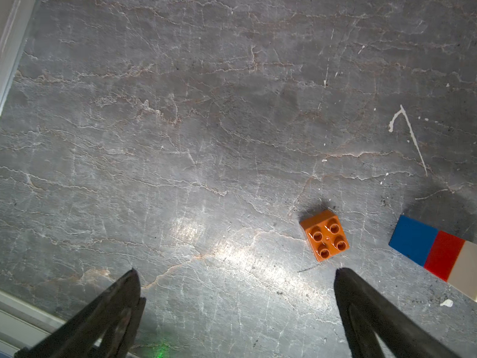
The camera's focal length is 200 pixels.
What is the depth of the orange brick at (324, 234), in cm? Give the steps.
Actual size ≈ 3.0 cm
Edges: (309, 242), (341, 227)
Size in the image = sqrt((341 - 309)^2 + (242 - 227)^2) = 35 px
Distance = focal length * actual size / size in the image = 200 * 3.0 / 35 = 17.1 cm
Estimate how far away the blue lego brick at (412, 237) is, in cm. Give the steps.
Actual size ≈ 3.1 cm
Edges: (405, 255), (420, 222)
Size in the image = sqrt((420 - 405)^2 + (255 - 222)^2) = 36 px
Distance = focal length * actual size / size in the image = 200 * 3.1 / 36 = 17.2 cm
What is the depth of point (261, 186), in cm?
19.7
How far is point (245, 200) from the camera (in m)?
0.198
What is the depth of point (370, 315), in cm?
7.5
